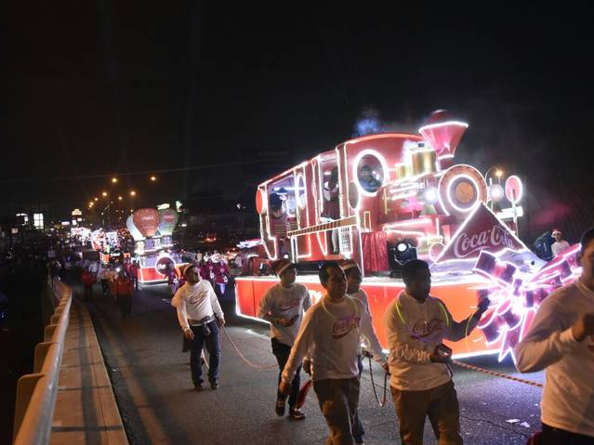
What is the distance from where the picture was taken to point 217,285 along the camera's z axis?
20.7 meters

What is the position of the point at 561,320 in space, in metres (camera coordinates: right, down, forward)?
(1.21, 0.45, 2.54)

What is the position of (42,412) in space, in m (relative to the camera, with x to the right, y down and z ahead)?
(-1.63, 1.22, 3.67)

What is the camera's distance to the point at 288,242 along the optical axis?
15.5 meters

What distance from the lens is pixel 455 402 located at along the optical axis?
377cm

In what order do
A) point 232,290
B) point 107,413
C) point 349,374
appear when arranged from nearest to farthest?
point 349,374 → point 107,413 → point 232,290

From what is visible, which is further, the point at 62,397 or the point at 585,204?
the point at 585,204

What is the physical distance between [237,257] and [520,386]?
24.7 meters

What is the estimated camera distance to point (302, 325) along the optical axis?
14.4 ft

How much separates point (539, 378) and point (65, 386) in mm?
6233

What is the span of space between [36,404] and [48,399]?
400 mm

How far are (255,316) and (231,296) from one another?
27.4ft

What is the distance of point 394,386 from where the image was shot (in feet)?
12.6

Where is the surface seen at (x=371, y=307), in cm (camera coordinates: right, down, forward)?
(114, 129, 855)

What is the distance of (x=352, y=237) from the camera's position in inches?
415

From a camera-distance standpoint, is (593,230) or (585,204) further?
(585,204)

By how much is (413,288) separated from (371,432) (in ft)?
7.03

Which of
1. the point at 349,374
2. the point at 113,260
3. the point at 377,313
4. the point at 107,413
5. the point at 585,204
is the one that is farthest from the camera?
the point at 113,260

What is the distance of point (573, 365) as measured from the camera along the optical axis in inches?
99.6

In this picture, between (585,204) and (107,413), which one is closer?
(107,413)

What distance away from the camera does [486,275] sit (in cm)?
680

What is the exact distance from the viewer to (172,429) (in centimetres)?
602

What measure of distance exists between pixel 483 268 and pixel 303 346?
3417mm
